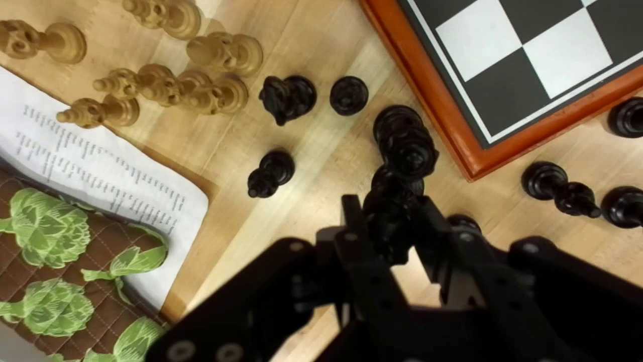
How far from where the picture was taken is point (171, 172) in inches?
11.97

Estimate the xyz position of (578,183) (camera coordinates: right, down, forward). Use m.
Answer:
(0.159, 0.002, 0.229)

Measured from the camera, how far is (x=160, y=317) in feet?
1.155

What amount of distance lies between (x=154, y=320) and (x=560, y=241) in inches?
13.88

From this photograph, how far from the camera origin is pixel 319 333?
0.339 meters

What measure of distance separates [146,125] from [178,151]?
0.105 feet

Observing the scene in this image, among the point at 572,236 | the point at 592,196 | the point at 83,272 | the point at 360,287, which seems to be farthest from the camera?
the point at 83,272

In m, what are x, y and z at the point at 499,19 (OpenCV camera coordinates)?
(0.113, -0.103, 0.234)

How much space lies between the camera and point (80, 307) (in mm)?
325

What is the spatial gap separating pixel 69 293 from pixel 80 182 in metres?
0.099

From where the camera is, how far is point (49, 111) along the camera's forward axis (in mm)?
307

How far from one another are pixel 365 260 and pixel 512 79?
7.78 inches

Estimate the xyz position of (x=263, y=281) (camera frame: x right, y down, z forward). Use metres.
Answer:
(-0.016, 0.028, 0.101)

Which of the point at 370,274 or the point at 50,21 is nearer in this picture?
the point at 370,274

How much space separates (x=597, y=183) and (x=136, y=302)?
1.294ft

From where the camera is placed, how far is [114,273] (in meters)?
0.316

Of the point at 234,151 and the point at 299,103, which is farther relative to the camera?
the point at 234,151

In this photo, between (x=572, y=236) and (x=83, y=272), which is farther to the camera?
(x=83, y=272)

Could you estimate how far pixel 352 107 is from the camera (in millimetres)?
221

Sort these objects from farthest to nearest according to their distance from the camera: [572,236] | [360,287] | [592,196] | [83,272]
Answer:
[83,272]
[572,236]
[592,196]
[360,287]

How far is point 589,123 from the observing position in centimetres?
26.0

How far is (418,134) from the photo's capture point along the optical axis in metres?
0.184

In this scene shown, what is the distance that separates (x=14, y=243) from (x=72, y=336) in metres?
0.097
